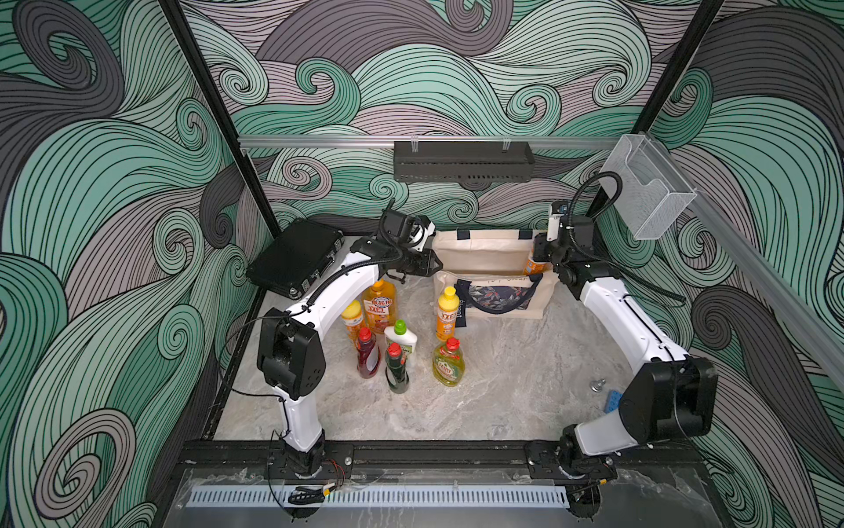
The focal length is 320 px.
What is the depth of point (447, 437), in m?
0.79
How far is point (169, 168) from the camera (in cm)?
73.3
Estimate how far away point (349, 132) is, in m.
0.96
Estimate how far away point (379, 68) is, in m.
0.84
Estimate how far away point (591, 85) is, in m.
0.86
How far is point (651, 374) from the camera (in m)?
0.42
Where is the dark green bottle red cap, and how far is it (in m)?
(398, 379), 0.775 m
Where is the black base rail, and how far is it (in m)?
(343, 461), 0.746 m
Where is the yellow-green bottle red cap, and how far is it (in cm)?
(449, 365), 78.9 cm
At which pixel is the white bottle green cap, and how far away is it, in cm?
(399, 333), 78.5 cm
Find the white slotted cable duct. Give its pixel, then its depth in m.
(284, 496), 0.708 m
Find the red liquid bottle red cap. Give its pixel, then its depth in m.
(369, 356), 0.793 m
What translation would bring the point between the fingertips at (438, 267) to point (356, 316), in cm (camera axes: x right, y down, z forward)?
-21.0, 12.2, -5.2
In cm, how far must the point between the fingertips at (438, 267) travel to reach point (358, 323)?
25.5
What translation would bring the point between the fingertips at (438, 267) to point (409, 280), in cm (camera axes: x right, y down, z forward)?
-8.3, 5.2, 25.6
